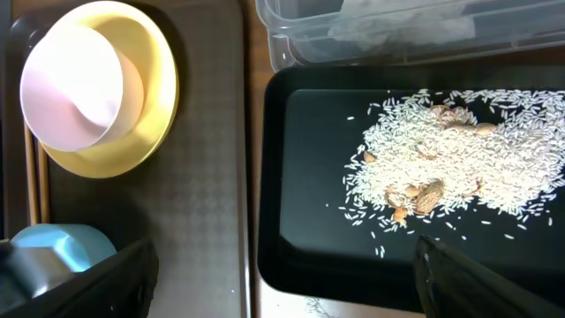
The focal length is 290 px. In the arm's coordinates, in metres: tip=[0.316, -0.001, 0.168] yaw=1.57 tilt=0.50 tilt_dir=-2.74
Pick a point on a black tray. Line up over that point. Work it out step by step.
Black tray: pixel (300, 177)
Where the gripper would land: (320, 201)
Error right in the picture ~ -0.019 m
Error up in the picture ~ 0.022 m
Picture right, in the arm's axes = (cos(yaw), sin(yaw)) = (cos(1.57), sin(1.57)) = (0.001, 1.000)
Picture up, in the arm's axes = (-sin(yaw), cos(yaw)) = (-1.000, 0.001)
Move = error right * picture right + error up * picture up = -0.019 * (0.001, 1.000) + 0.022 * (-1.000, 0.001) = (-0.022, -0.019) m
Goal = tip + move = (0.316, -0.001) + (-0.022, -0.019) = (0.294, -0.020) m
Distance to move = sqrt((-0.022)**2 + (-0.019)**2) = 0.029 m
Lined up before the move (within 0.02 m)? 0.029 >= 0.02, so no
